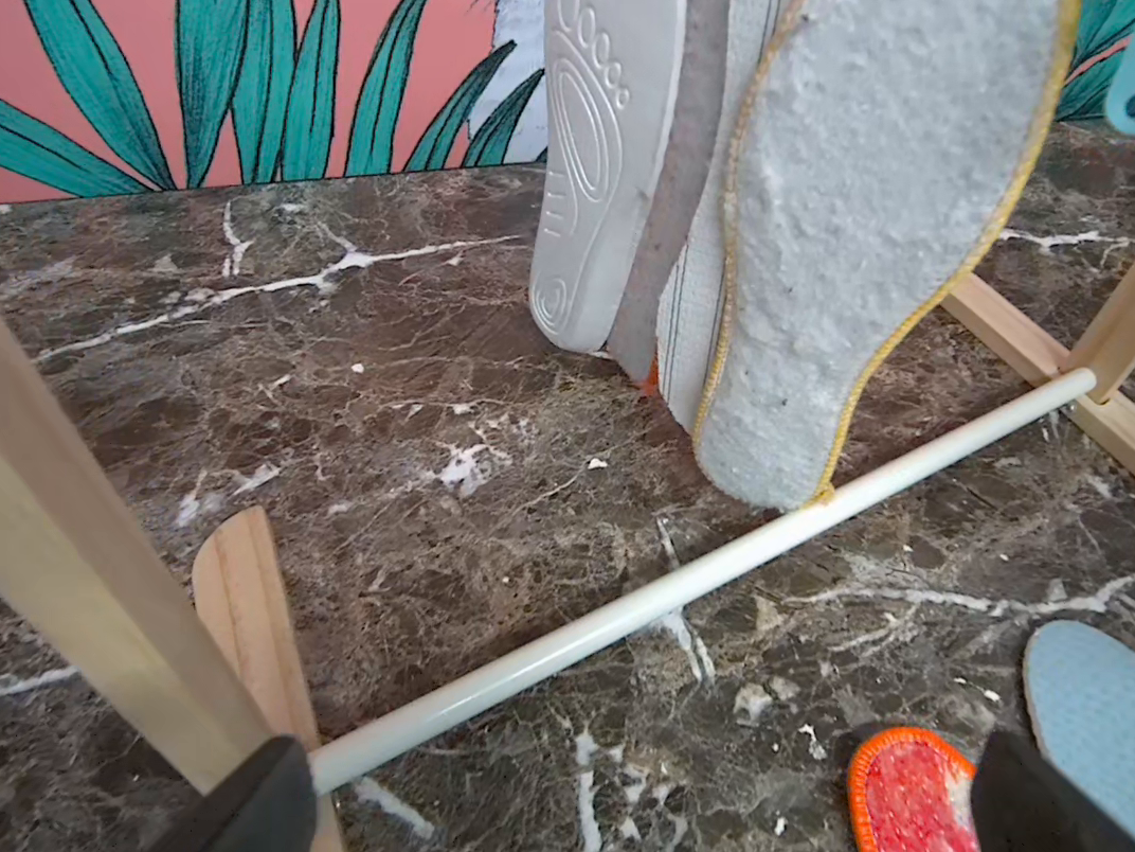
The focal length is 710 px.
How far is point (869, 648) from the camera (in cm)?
30.1
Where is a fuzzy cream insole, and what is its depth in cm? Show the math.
Location: (897, 109)
Edge pixels: (738, 114), (995, 236)
Size in the image = sqrt((995 - 738)**2 + (236 - 114)**2) = 284 px
Physical size ~ 7.9 cm
Depth = focal length * physical size / size in the image = 710 * 7.9 / 284 = 19.8 cm
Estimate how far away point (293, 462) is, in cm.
33.3
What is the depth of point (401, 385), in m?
0.370
